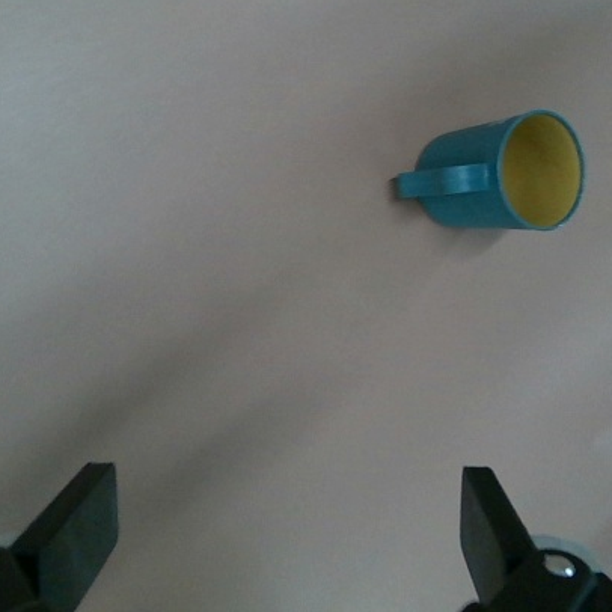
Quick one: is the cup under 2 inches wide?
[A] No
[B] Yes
[A]
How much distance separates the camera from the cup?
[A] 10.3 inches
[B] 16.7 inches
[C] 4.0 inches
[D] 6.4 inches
[B]
